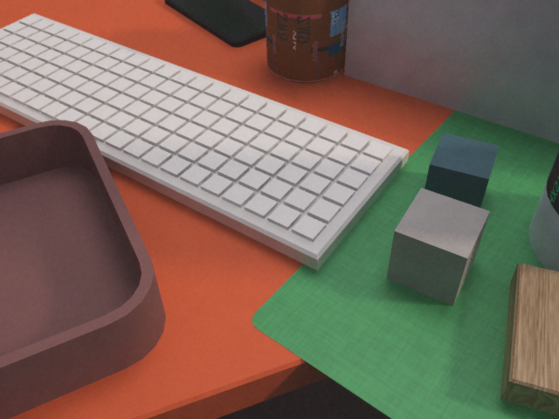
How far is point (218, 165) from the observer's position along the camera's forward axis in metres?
0.416

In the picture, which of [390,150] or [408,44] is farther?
[408,44]

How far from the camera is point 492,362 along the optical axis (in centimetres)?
31.5

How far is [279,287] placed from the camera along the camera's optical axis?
0.356 m

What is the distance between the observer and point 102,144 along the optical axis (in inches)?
17.42

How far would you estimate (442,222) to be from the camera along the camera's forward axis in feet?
1.096

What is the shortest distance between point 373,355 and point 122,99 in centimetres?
29.9

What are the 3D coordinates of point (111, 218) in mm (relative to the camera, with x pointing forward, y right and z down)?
(400, -116, 6)

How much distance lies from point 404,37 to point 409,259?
22.2 cm

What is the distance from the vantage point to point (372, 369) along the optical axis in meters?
0.314

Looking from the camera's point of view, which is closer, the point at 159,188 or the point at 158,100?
the point at 159,188

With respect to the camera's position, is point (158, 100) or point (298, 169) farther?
point (158, 100)

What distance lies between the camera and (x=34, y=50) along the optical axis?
0.547 meters

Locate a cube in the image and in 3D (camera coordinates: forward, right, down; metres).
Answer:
(436,245), at (0.321, 0.087, 0.020)

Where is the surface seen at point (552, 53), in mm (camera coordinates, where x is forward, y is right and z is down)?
(416, 197, -112)

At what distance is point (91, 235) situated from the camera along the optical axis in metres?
0.388

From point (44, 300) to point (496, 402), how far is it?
263mm

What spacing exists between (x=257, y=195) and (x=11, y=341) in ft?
0.570
